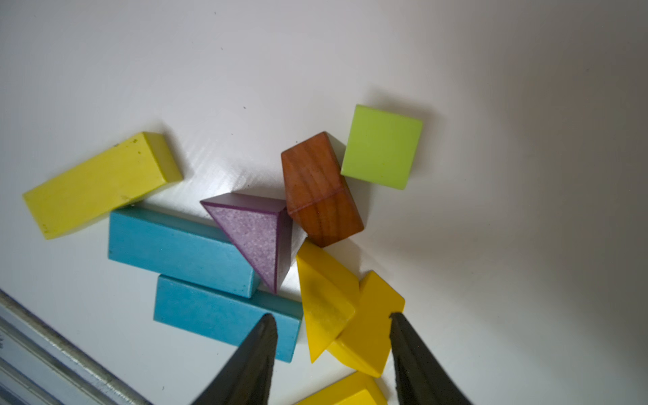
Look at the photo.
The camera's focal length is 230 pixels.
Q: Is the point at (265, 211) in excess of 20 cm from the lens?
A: No
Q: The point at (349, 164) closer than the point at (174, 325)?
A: Yes
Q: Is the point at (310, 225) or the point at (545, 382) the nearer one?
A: point at (310, 225)
